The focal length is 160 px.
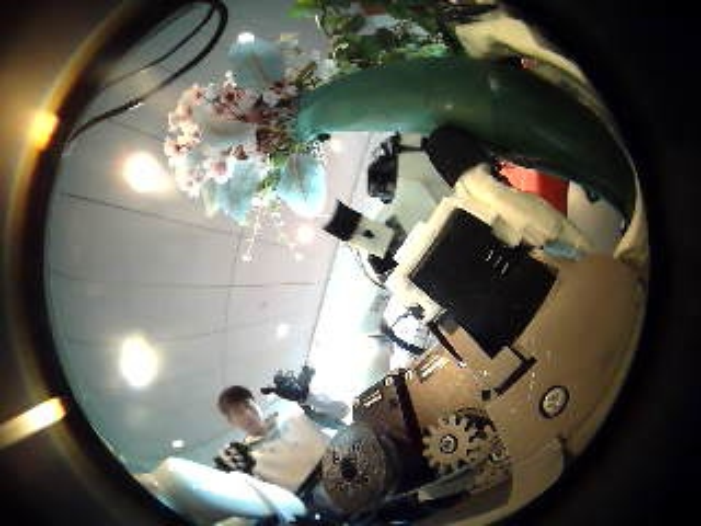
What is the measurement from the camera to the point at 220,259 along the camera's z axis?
144.5cm

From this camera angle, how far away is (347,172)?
9.675 ft

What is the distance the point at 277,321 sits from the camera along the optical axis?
2.411 m

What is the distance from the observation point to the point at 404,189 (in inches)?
5.94

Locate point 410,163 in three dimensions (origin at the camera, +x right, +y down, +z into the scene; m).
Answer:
(0.065, -0.095, 0.143)

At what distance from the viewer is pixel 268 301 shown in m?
2.170

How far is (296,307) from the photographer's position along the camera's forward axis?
2.765 meters

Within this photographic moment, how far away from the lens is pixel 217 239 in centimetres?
137.8

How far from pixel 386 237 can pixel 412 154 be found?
9.2 cm

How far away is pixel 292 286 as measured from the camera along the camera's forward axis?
8.349 ft

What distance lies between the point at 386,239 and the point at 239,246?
190.9 centimetres

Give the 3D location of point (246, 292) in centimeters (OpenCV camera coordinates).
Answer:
(-121.4, 41.2, 183.0)

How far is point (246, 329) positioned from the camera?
190.9cm

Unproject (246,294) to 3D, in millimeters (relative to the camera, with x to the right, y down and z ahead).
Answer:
(-1216, 440, 1830)
